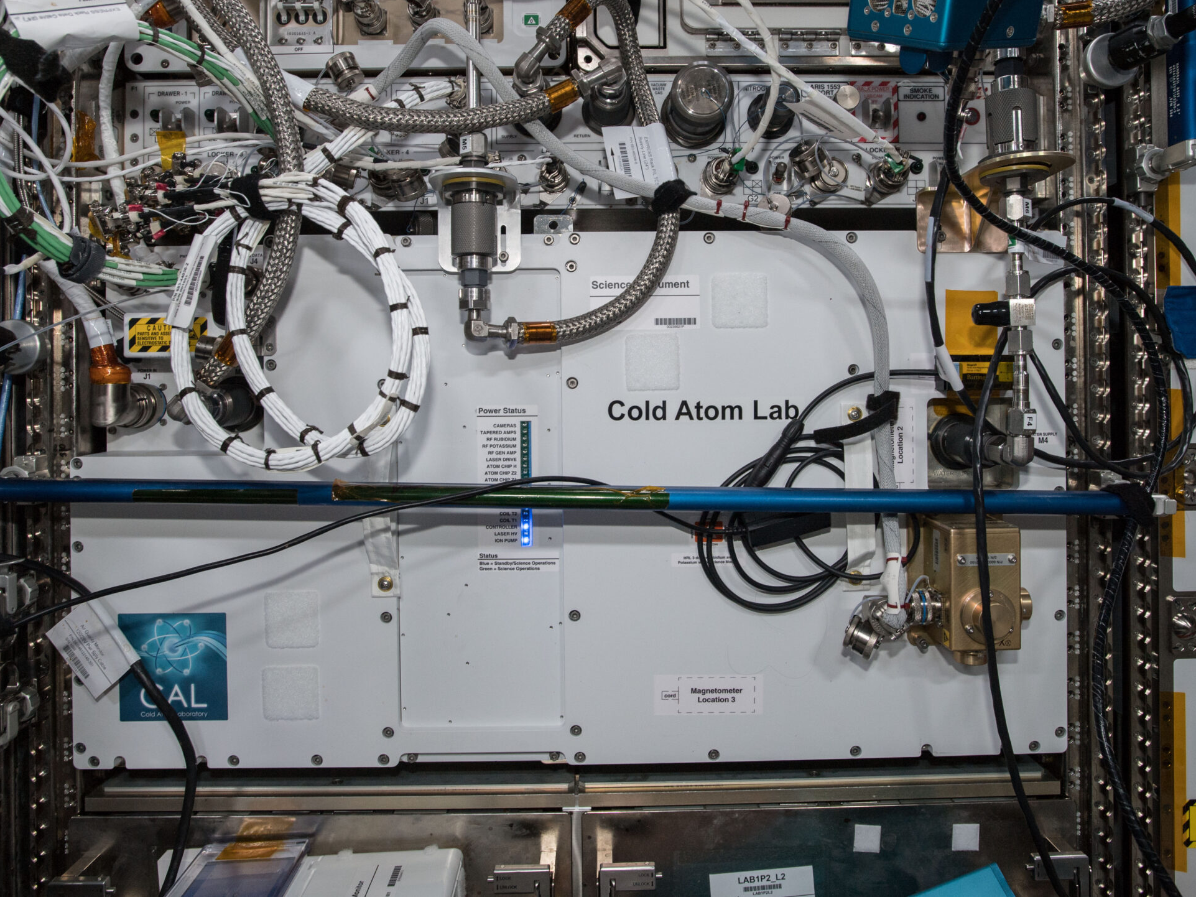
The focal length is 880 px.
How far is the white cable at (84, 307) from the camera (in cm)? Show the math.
Endpoints: (52, 259), (104, 345)
Physical size ≈ 9.0 cm
Size in the image = √((104 − 52)² + (345 − 259)²) = 100 px
Depth = focal length × physical size / size in the image = 880 × 9.0 / 100 = 79.2 cm
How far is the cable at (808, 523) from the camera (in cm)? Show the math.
Endpoints: (704, 575), (898, 394)
Physical size ≈ 24.5 cm
Size in the image = √((898 − 704)² + (575 − 394)²) = 265 px
Depth = focal length × physical size / size in the image = 880 × 24.5 / 265 = 81.4 cm
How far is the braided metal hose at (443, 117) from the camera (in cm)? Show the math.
Endpoints: (303, 106), (552, 111)
Physical size ≈ 21.7 cm
Size in the image = √((552 − 303)² + (111 − 106)²) = 249 px
Depth = focal length × physical size / size in the image = 880 × 21.7 / 249 = 76.7 cm
